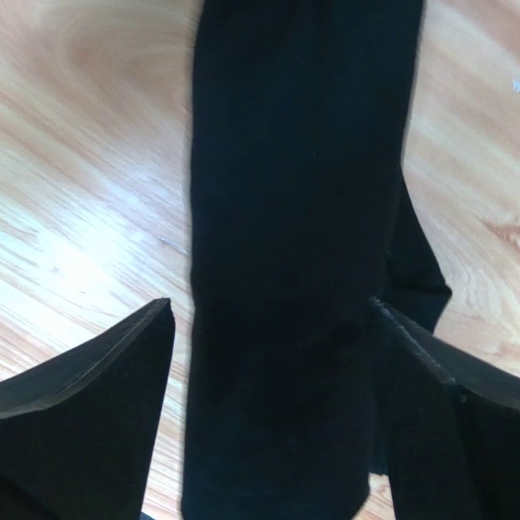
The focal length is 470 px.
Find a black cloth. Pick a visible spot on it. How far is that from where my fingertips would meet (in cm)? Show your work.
Where the fingertips would meet: pixel (266, 312), depth: about 14.9 cm
Black cloth: pixel (301, 80), depth: about 18.2 cm
Forward = object depth - fingertip depth = 18.2 - 14.9 = 3.3 cm
Right of the fingertips: about 1.4 cm
Down from the fingertips: about -8.7 cm
Total distance = sqrt(forward^2 + right^2 + down^2) = sqrt(3.3^2 + 1.4^2 + (-8.7)^2) = 9.4 cm
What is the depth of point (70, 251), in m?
0.197
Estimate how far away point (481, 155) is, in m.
0.191
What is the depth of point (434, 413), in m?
0.085
